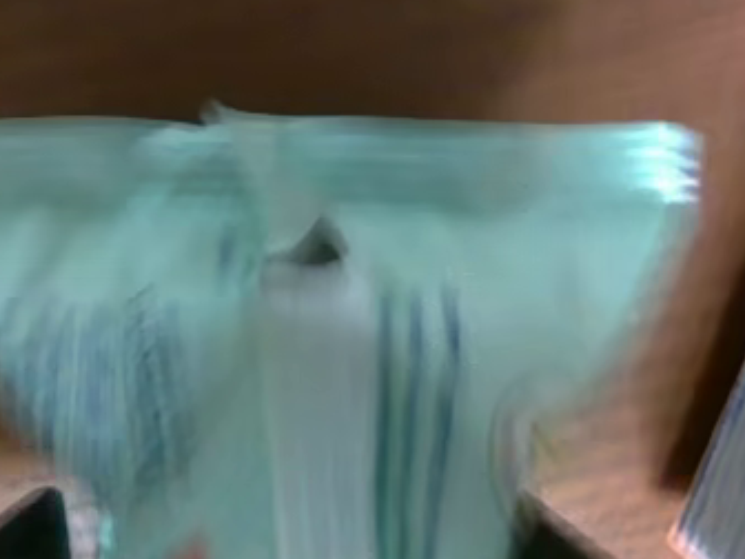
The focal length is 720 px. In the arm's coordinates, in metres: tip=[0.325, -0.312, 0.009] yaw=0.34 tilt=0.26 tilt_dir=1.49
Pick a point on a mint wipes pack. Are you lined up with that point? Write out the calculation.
Mint wipes pack: at (276, 311)
Going straight down, the gripper lands at: (265, 526)
Offset right in the picture ~ 0.000 m
Offset up in the picture ~ 0.031 m
Picture right, in the arm's axes = (cos(yaw), sin(yaw)) = (cos(0.34), sin(0.34)) = (0.943, 0.333)
Picture up, in the arm's axes = (-sin(yaw), cos(yaw)) = (-0.333, 0.943)
Move = offset right * picture right + offset up * picture up = 0.000 * (0.943, 0.333) + 0.031 * (-0.333, 0.943) = (-0.010, 0.029) m
Target = tip + move = (0.325, -0.312) + (-0.010, 0.029) = (0.315, -0.283) m
Distance to move = sqrt((-0.010)**2 + 0.029**2) = 0.031 m
Lined up (within 0.02 m)? 0.031 >= 0.02, so no
